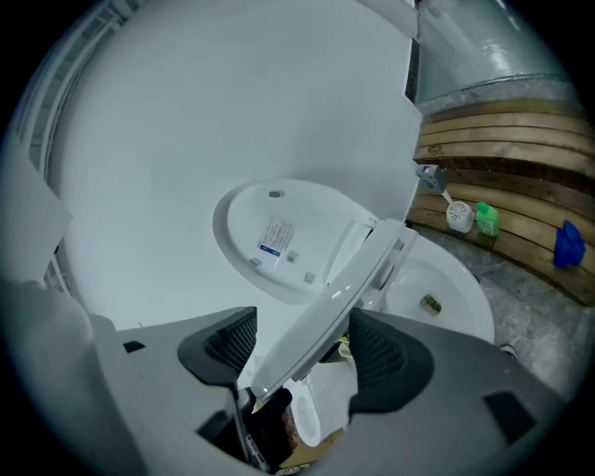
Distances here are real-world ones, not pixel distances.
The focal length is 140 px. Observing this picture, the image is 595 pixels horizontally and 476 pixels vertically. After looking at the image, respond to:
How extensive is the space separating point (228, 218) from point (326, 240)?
0.38 meters

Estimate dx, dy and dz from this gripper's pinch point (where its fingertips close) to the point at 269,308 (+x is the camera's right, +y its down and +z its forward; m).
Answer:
(-0.139, 0.271, 0.512)

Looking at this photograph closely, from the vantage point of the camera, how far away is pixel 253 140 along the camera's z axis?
1.495ft

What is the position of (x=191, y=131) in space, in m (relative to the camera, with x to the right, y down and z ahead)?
(-0.425, -0.426, 0.390)

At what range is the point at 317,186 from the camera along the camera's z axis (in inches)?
15.29

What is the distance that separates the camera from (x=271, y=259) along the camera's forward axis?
1.751ft

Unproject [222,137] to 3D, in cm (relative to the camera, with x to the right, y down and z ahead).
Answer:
(-29.4, -39.1, 42.6)

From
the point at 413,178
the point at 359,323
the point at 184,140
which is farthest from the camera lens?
the point at 413,178

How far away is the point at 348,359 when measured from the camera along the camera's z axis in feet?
2.86

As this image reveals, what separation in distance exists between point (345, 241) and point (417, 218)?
533 mm

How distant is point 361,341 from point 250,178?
0.56m

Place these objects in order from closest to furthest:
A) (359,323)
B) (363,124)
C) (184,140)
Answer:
(359,323)
(184,140)
(363,124)

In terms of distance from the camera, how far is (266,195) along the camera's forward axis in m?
0.47

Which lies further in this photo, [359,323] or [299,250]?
[299,250]

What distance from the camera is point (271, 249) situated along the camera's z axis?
52.3cm

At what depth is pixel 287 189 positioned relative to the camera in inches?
17.55

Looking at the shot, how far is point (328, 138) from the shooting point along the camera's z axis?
1.678 feet

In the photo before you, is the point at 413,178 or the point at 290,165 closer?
the point at 290,165

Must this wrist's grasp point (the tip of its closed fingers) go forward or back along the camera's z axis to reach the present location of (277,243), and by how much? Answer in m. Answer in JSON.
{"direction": "forward", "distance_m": 0.409}

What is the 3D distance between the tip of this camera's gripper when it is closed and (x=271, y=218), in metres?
0.41

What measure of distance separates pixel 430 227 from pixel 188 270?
1.23 meters

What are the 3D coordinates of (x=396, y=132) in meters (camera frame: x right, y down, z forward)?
(0.519, -0.577, 0.557)

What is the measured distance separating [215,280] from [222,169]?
47.0 centimetres

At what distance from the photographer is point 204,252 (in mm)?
533

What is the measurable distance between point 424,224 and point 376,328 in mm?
862

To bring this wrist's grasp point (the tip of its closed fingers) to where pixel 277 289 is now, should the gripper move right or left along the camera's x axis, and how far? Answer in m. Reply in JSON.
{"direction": "left", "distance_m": 0.083}

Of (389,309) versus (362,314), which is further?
(389,309)
